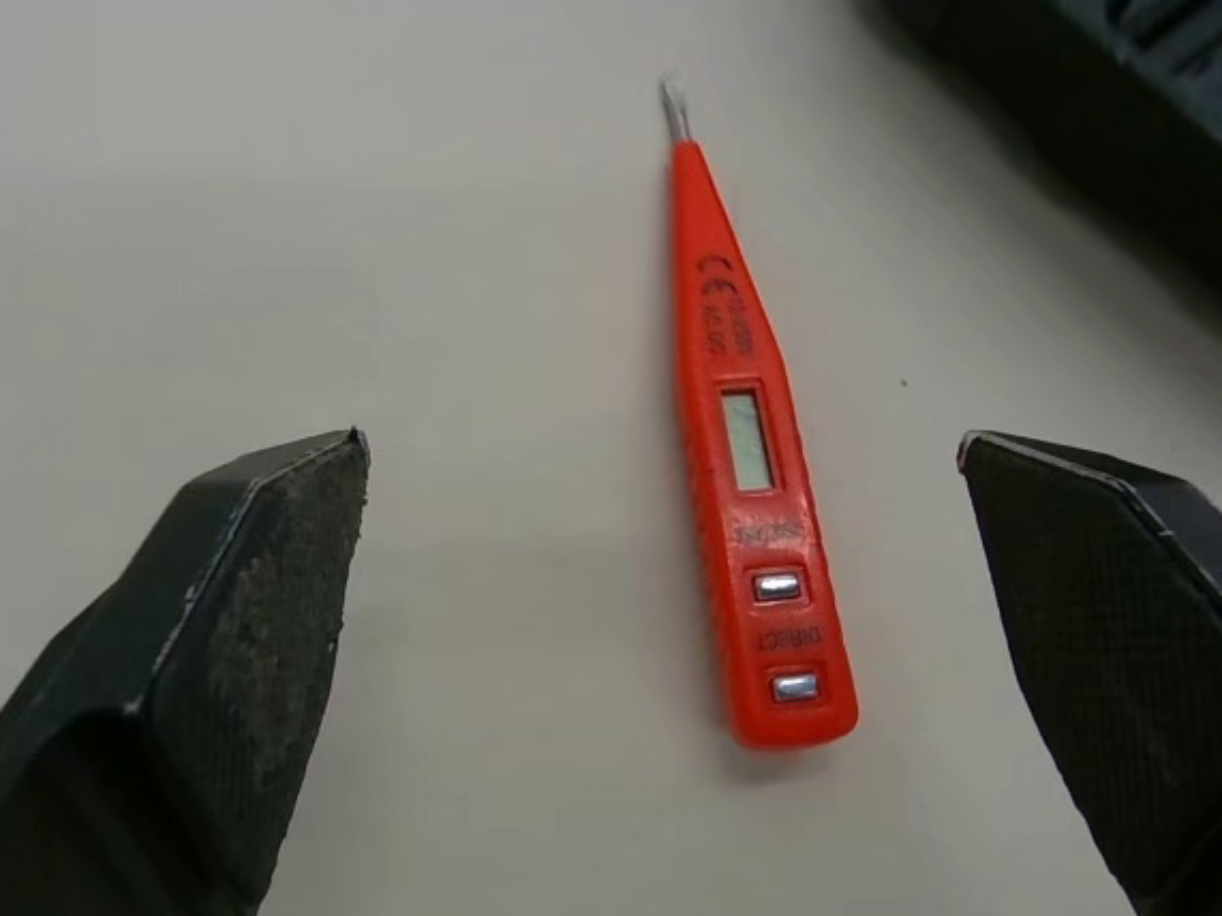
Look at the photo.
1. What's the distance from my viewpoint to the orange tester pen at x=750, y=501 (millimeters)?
about 133 millimeters
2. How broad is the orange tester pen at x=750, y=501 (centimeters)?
about 2 centimeters
